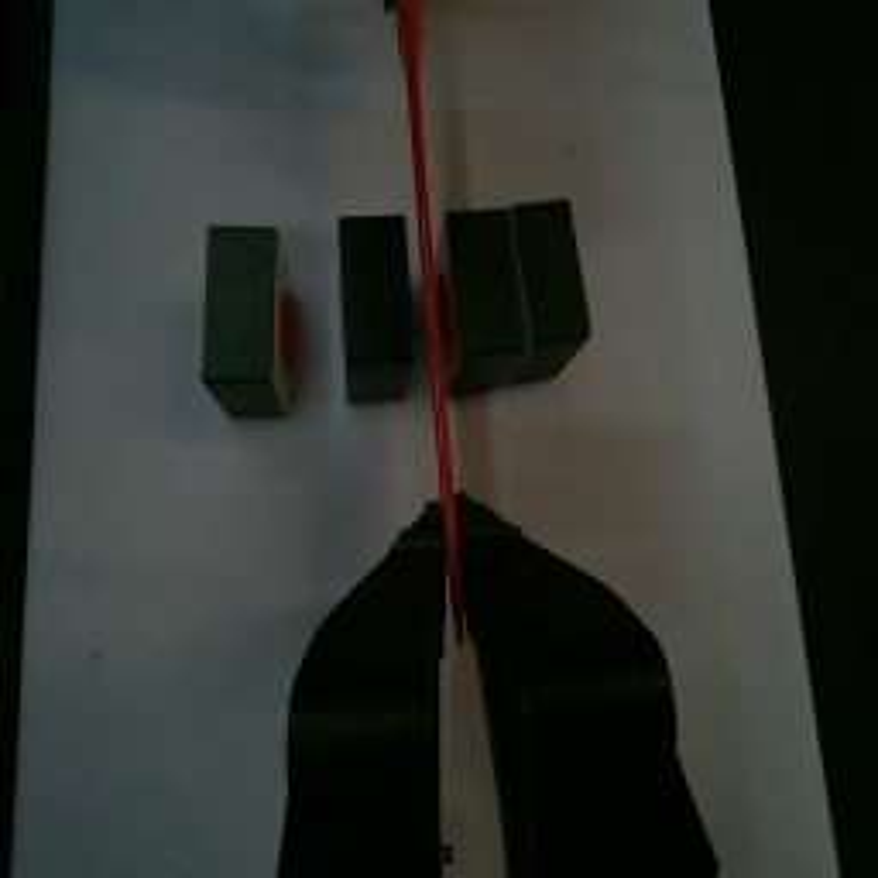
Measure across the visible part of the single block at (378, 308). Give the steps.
True span ~ 1.7 cm
Edges: (345, 311), (410, 307)
Span in pixels = sqrt((410 - 345)**2 + (311 - 307)**2) = 65 px
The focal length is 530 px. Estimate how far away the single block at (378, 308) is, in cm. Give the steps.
Distance from the camera = focal length * true span / span in pixels = 530 * 1.7 / 65 = 13.9 cm
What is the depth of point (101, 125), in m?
0.17
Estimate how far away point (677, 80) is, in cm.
19.7
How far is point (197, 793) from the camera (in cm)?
14.6
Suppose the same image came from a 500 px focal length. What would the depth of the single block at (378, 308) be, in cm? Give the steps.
Distance from the camera = focal length * true span / span in pixels = 500 * 1.7 / 65 = 13.1 cm
